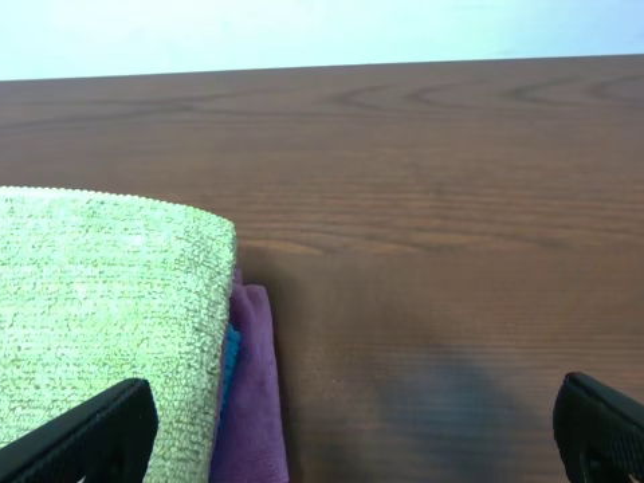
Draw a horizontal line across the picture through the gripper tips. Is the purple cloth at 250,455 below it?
Yes.
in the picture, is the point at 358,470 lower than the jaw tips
Yes.
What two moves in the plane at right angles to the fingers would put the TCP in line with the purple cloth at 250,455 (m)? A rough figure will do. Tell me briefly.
Approximately 0.04m left and 0.10m down.
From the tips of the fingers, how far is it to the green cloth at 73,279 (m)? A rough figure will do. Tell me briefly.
0.12m, roughly.
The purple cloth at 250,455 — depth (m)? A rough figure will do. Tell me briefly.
Depth: 0.20m.
